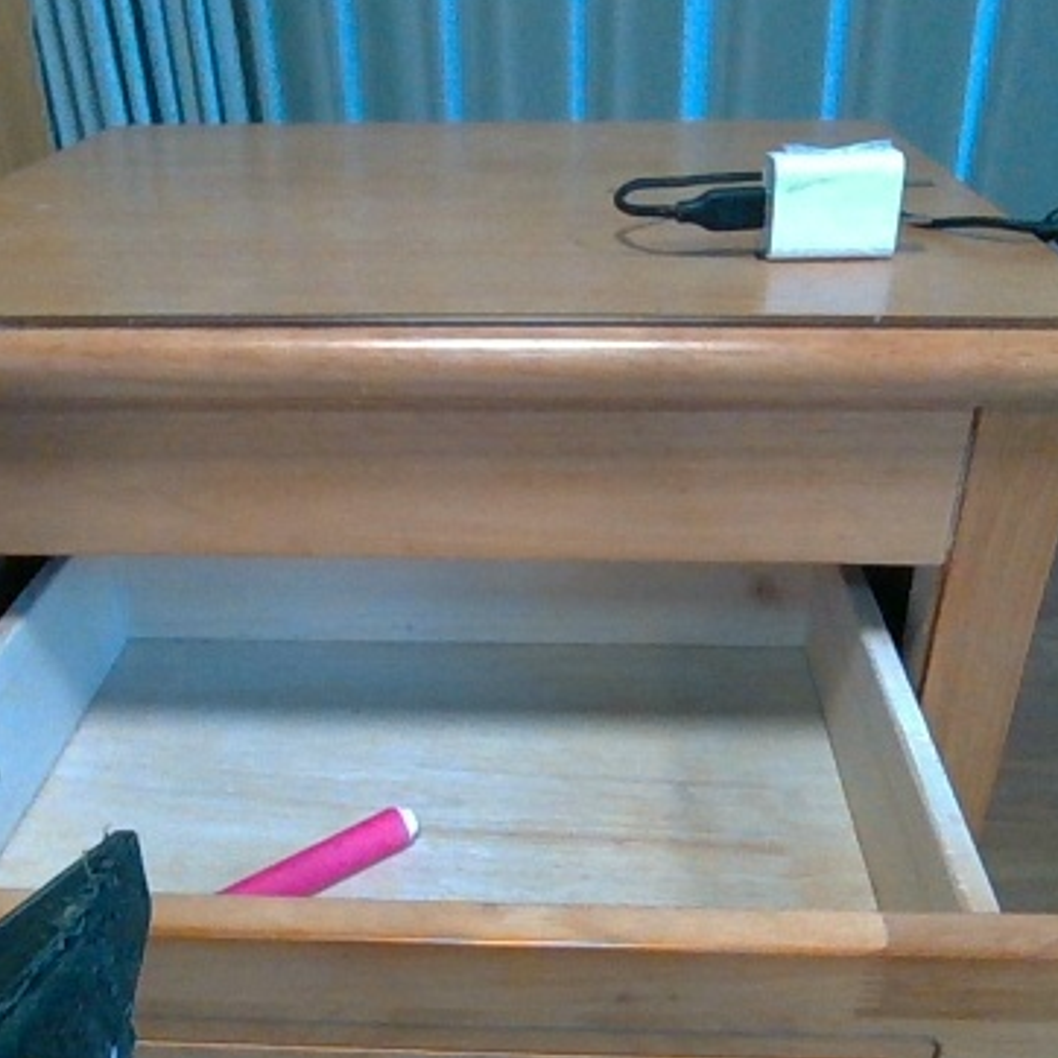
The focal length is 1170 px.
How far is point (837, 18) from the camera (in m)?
1.329
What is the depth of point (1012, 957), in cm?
27.3
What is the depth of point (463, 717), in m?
0.523
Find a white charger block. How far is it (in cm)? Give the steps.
Position in the image: (837, 200)
Opposite edges: (770, 200), (901, 200)
Apparent size = 901 - 770 = 131 px
Physical size ≈ 4.8 cm
Distance from the camera = focal length * physical size / apparent size = 1170 * 4.8 / 131 = 42.9 cm
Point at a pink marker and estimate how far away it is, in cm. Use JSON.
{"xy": [375, 837], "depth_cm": 44.1}
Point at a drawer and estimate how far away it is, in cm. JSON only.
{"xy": [688, 995], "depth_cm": 28.5}
